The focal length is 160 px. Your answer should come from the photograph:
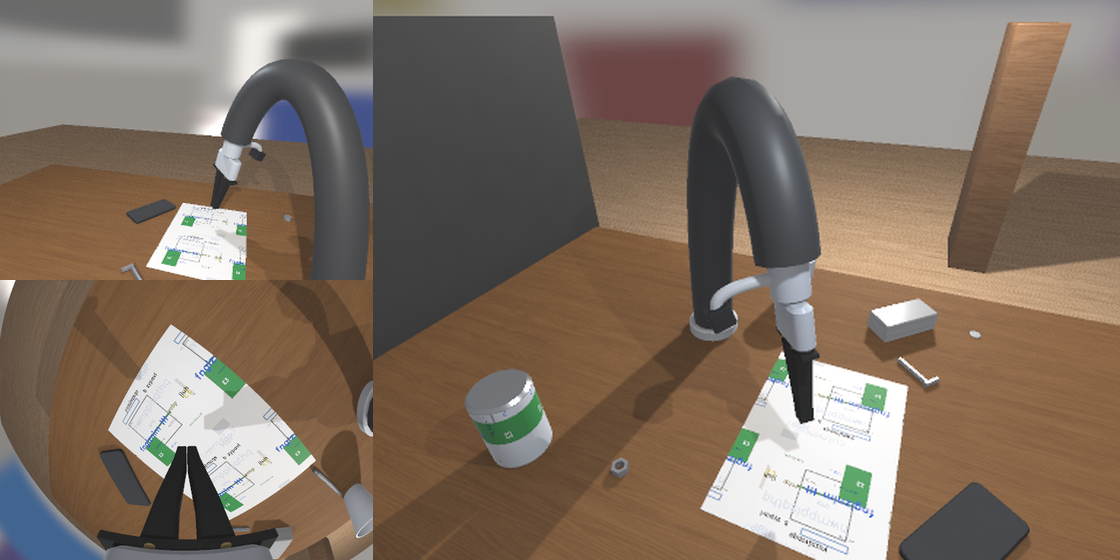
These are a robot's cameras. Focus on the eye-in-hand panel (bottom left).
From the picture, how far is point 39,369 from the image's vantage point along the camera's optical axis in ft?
4.061

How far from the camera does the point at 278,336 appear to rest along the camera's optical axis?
15.8cm

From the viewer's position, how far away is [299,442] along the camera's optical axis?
0.193m

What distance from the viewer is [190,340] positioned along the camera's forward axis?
7.43 inches

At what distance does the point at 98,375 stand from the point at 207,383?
18.6 cm

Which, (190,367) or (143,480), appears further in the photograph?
(143,480)

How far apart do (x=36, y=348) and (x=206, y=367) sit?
214.6 cm

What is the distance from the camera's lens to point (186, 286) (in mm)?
163

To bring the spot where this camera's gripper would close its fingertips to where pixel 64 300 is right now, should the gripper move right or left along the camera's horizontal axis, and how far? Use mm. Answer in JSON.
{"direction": "left", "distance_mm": 1131}

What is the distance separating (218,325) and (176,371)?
0.265 feet

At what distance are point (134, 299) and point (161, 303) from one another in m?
0.047

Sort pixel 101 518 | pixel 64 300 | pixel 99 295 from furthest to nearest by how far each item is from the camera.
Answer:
pixel 64 300 > pixel 101 518 > pixel 99 295

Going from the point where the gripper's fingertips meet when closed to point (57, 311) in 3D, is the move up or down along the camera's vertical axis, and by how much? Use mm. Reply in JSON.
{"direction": "up", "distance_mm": 1081}

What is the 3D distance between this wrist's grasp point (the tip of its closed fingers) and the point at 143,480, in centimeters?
17.7

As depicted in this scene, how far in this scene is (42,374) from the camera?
1.236m

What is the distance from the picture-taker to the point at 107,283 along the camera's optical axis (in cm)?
18.0

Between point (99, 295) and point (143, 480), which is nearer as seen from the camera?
point (99, 295)

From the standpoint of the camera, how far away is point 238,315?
0.163 m

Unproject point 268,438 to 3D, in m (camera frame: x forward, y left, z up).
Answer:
(0.205, -0.115, -0.026)

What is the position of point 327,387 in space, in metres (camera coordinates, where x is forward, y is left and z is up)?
(0.158, -0.193, 0.044)

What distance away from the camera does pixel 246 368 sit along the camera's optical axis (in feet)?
0.602

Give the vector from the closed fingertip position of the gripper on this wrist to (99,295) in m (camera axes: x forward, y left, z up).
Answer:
(0.028, 0.149, 0.249)

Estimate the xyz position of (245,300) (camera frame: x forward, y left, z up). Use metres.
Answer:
(0.152, -0.074, 0.149)

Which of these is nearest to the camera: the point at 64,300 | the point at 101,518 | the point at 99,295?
the point at 99,295

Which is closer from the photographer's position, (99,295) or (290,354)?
(290,354)

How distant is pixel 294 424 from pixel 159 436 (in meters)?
0.201

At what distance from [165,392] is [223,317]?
12.9cm
